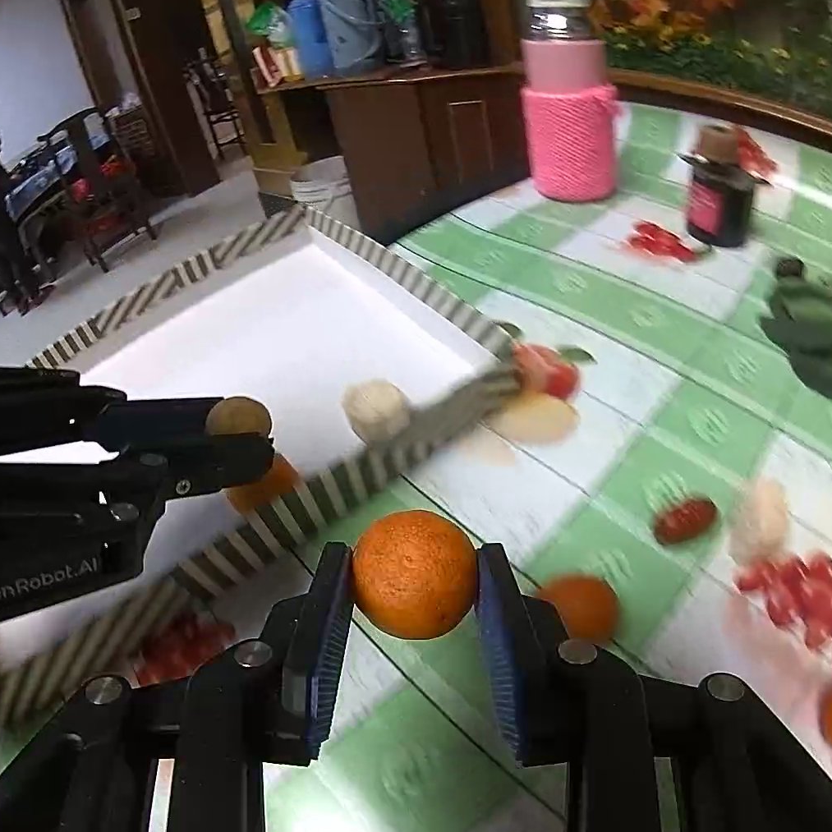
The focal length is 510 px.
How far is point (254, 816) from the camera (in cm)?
4.8
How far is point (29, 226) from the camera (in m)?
2.534
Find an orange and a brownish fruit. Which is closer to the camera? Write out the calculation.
Orange: pixel (412, 564), depth ≈ 10.9 cm
Brownish fruit: pixel (686, 520), depth ≈ 17.5 cm
Comparison: 10.9 < 17.5
Closer to the camera: orange
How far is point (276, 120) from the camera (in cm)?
177.6
